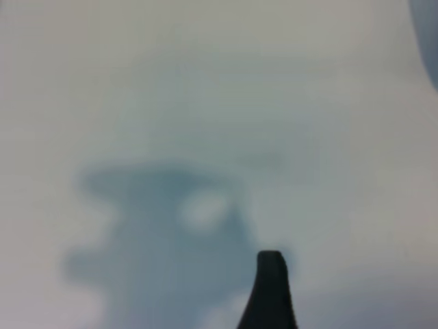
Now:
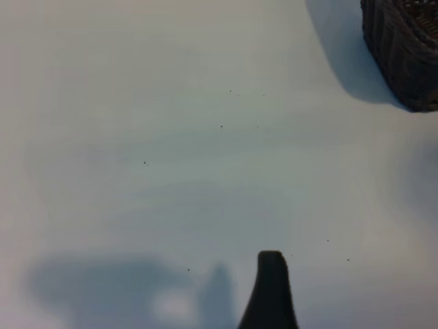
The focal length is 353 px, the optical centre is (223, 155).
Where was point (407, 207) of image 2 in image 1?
out of view
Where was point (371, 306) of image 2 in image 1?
out of view
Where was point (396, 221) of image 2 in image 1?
out of view
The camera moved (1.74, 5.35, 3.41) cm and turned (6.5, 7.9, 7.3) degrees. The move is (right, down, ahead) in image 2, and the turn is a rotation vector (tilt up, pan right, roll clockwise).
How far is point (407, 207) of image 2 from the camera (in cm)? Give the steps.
Same point in image 1: out of view, so can't triangulate
Depth ≈ 29.3 cm
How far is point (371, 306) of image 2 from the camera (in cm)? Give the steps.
Same point in image 1: out of view, so can't triangulate
Depth ≈ 25.4 cm
